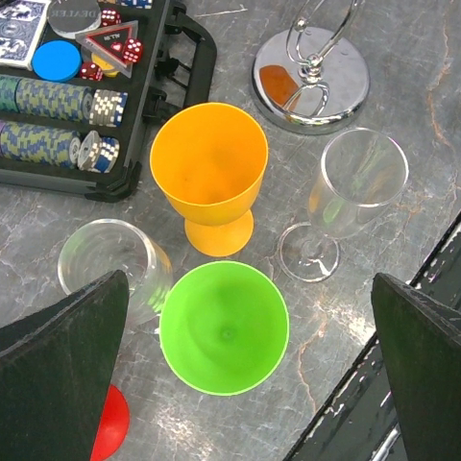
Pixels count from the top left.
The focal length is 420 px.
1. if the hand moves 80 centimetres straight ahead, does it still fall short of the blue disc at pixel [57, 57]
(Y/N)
N
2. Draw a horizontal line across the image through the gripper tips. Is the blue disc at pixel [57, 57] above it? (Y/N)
Y
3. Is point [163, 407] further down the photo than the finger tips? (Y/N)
Y
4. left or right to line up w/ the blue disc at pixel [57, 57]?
Left
